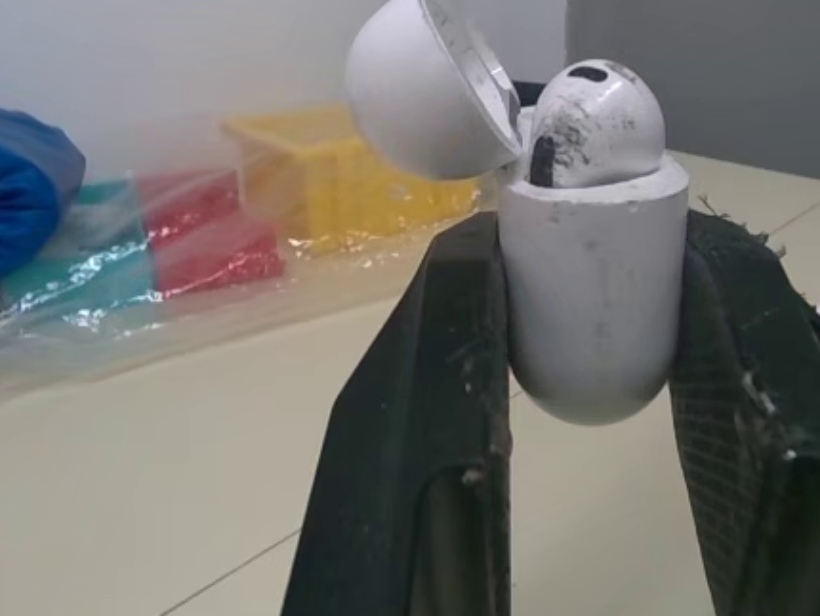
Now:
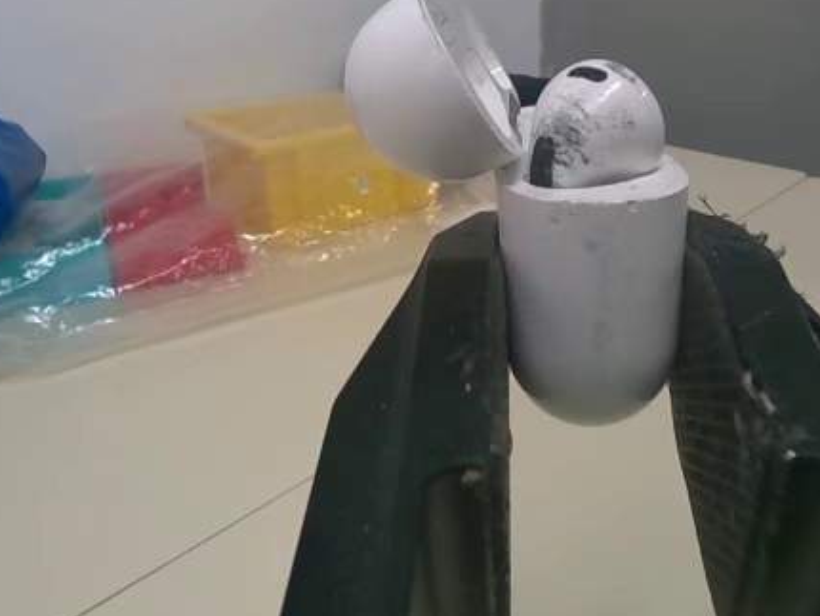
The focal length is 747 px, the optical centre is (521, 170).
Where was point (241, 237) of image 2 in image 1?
[285, 243]
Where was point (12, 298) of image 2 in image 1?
[60, 302]
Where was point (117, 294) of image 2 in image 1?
[164, 298]
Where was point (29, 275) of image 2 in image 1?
[75, 279]
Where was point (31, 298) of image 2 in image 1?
[79, 302]
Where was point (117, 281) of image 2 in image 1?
[163, 285]
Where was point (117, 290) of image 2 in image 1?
[164, 295]
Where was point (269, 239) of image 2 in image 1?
[314, 245]
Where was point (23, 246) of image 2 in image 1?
[67, 251]
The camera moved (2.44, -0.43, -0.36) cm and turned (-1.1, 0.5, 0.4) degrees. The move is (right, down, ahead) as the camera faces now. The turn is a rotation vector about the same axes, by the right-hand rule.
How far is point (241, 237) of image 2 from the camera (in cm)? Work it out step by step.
In image 1: (285, 243)
Lens distortion: small
With the camera's turn undone = (285, 243) rotated by (1.1, -0.5, -0.4) degrees = (279, 230)
Parallax in x = 279 - 241 = 38 px
Pixels from centre = 279 - 521 = -242 px
Depth = (focal length * move right - pixels from centre * move ahead) / parallax = (747 * 2.44 - (-242) * (-0.36)) / 38 = (1822.68 - 87.12) / 38 = 1735.56 / 38 = 45.7 cm
